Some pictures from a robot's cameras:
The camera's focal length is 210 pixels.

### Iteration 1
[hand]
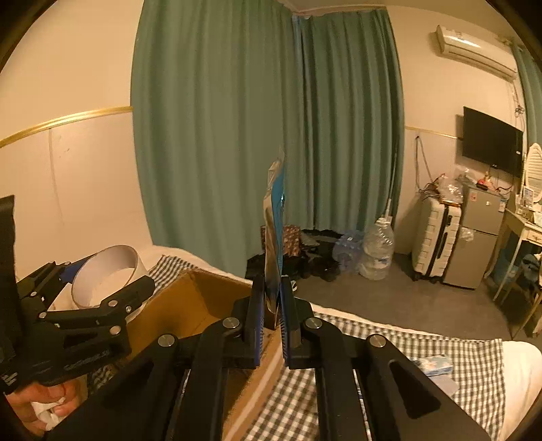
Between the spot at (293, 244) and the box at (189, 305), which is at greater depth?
spot at (293, 244)

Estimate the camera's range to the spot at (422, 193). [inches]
53.3

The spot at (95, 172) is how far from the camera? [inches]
18.4

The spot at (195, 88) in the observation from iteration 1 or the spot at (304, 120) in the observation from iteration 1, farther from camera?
spot at (304, 120) in the observation from iteration 1


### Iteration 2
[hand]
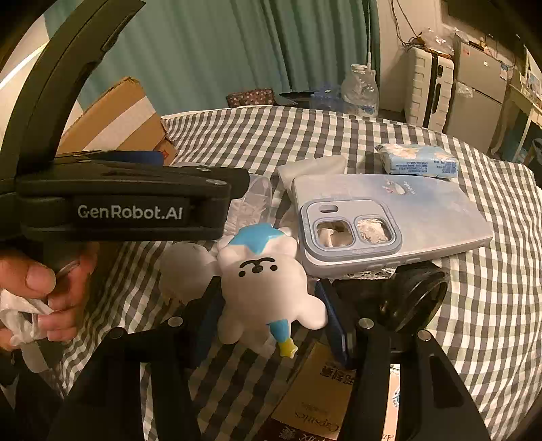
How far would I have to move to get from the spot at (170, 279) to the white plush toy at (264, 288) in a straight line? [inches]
2.9

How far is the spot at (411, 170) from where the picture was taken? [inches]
5.4

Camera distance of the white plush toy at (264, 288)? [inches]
3.6

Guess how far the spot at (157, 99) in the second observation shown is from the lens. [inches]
29.3

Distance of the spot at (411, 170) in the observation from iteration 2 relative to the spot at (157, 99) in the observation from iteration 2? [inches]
41.5

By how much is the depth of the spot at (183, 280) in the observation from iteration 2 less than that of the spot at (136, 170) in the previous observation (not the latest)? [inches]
18.9

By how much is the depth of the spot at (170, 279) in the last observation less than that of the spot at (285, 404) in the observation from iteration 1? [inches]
5.0

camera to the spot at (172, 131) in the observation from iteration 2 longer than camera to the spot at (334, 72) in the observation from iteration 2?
No

